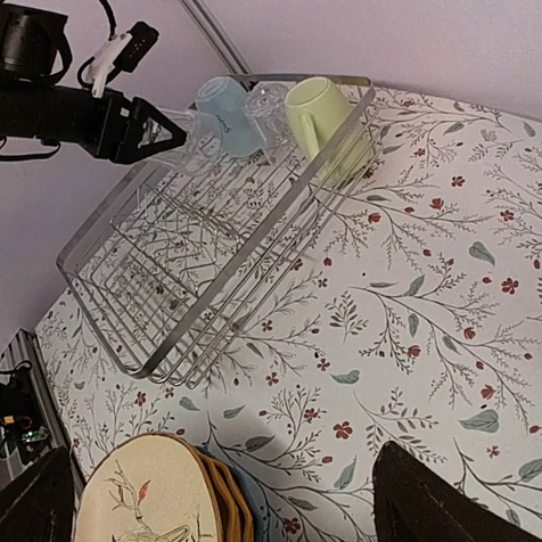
Prompt: For avoiding the pale green mug at x=318, y=108, which lateral direction is correct for the gripper?
Response: Left

Prompt: Would a person carrying the pale green mug at x=318, y=108 over to the tan bird plate at x=148, y=495 have to move it toward the right or the left side of the photo?
Response: Left

Prompt: To place the tan bird plate at x=148, y=495 at the pale green mug at x=318, y=108, would a person move it down or up in the picture?
Response: Up

